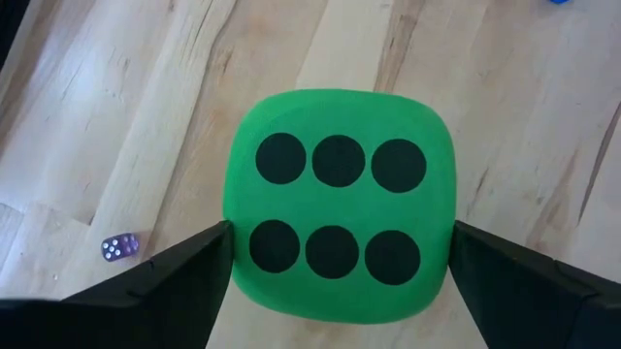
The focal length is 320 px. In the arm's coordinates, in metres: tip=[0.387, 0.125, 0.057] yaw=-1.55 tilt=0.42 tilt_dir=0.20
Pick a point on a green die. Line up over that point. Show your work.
Green die: pixel (340, 187)
Going straight down, the gripper lands at: (342, 232)
Gap right in the image ≈ -0.001 m
Gap up in the image ≈ 0.015 m
Image right, in the arm's axes = (cos(yaw), sin(yaw)) = (cos(-1.55), sin(-1.55)) = (0.021, -1.000)
Image up, in the arm's axes = (-sin(yaw), cos(yaw)) = (1.000, 0.021)
Move = gap right * image right + gap up * image up = -0.001 * (0.021, -1.000) + 0.015 * (1.000, 0.021) = (0.015, 0.001) m
Goal = tip + move = (0.387, 0.125) + (0.015, 0.001) = (0.402, 0.126) m
Distance to move = sqrt(0.015^2 + 0.001^2) = 0.015 m
Already lined up (within 0.02 m)? 0.015 < 0.02, so yes
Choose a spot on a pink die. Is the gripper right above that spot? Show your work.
Pink die: pixel (119, 246)
Going straight down, the gripper lands at: (342, 232)
Gap right in the image ≈ -0.126 m
Gap up in the image ≈ -0.015 m
Image right, in the arm's axes = (cos(yaw), sin(yaw)) = (cos(-1.55), sin(-1.55)) = (0.021, -1.000)
Image up, in the arm's axes = (-sin(yaw), cos(yaw)) = (1.000, 0.021)
Move = gap right * image right + gap up * image up = -0.126 * (0.021, -1.000) + (-0.015) * (1.000, 0.021) = (-0.018, 0.126) m
Goal = tip + move = (0.387, 0.125) + (-0.018, 0.126) = (0.369, 0.251) m
Distance to move = sqrt((-0.018)^2 + 0.126^2) = 0.127 m
Lined up (within 0.02 m)? 0.127 >= 0.02, so no
